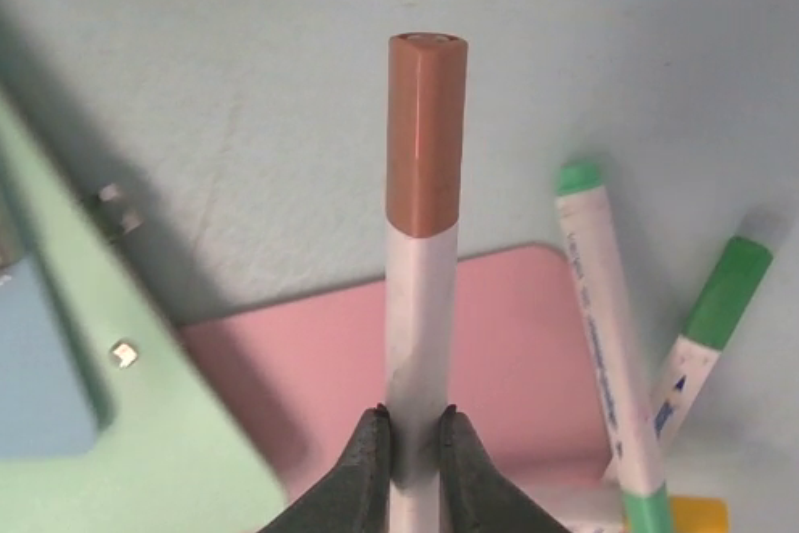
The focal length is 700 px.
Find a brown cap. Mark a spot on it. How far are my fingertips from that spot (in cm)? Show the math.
Where the fingertips would meet: pixel (417, 422), depth ≈ 14.9 cm
Brown cap: pixel (426, 53), depth ≈ 10.3 cm
Ahead = object depth - fingertip depth = 10.3 - 14.9 = -4.6 cm
Right of the fingertips ≈ 0.2 cm
Down from the fingertips ≈ -6.0 cm
Total distance = √(ahead² + right² + down²) = √((-4.6)² + 0.2² + (-6.0)²) = 7.6 cm
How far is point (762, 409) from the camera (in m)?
0.21
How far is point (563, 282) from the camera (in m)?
0.20
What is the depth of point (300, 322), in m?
0.21
